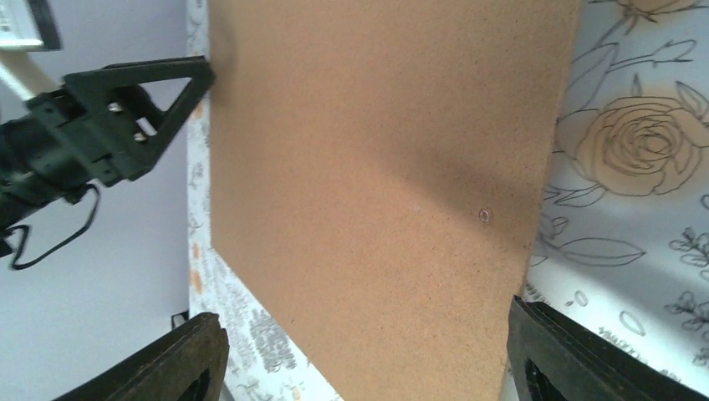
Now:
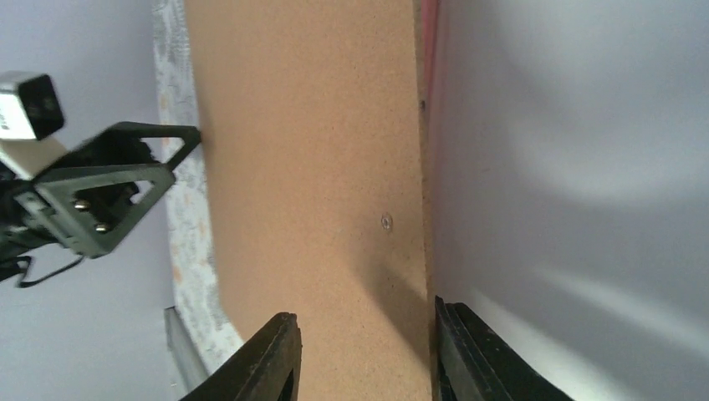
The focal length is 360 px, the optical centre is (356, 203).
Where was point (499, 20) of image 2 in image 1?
out of view
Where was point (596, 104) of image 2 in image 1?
out of view
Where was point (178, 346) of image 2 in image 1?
hidden
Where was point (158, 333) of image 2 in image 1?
hidden
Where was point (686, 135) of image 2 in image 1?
out of view
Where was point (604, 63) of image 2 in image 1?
out of view
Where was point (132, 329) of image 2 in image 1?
[133, 339]
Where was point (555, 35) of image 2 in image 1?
out of view
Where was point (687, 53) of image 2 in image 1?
out of view
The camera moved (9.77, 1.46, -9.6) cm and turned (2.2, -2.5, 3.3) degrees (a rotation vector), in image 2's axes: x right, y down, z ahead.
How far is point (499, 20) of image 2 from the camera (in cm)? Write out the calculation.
Match in image 1: out of view, so can't triangulate
Depth by eye ≈ 10.2 cm
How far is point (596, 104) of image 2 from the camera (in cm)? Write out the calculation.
Match in image 1: out of view, so can't triangulate
Depth by eye ≈ 8.6 cm
